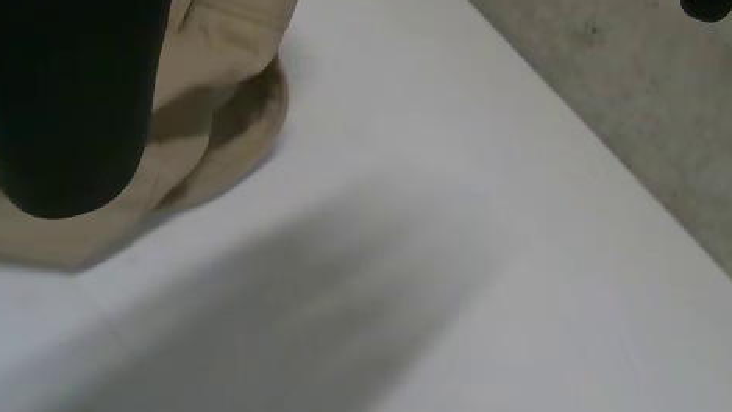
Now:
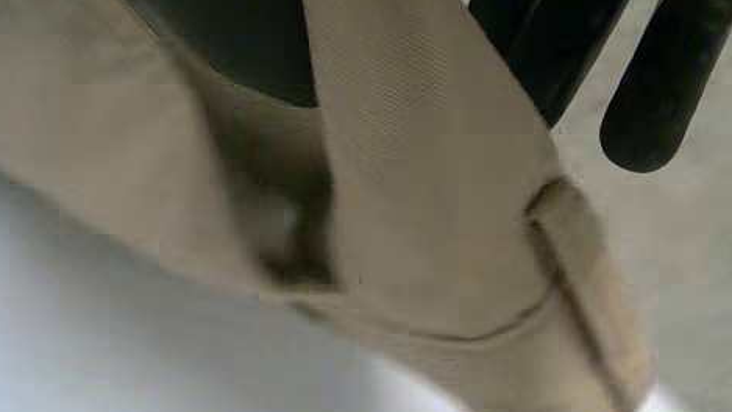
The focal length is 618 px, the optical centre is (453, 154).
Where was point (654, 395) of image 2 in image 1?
[626, 184]
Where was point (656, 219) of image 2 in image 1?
[642, 29]
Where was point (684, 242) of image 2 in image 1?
[666, 51]
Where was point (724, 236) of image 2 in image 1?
[703, 46]
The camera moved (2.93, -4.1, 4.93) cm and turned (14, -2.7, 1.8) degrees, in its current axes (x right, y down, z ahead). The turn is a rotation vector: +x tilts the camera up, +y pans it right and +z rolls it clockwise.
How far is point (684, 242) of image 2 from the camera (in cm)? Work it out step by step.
In image 1: (666, 51)
Lens distortion: small
With the camera's turn undone = (666, 51) rotated by (-14, 2.7, -1.8) degrees = (695, 195)
Parallax in y = 195 - 242 = -47 px
Pixels from centre = 195 - 154 = 41 px
Depth = (focal length × move down - pixels from centre × move ahead) / parallax = (618 × (-4.1) - 41 × 4.93) / (-47) = (-2533.8 - 202.13) / (-47) = -2735.93 / (-47) = 58.2 cm
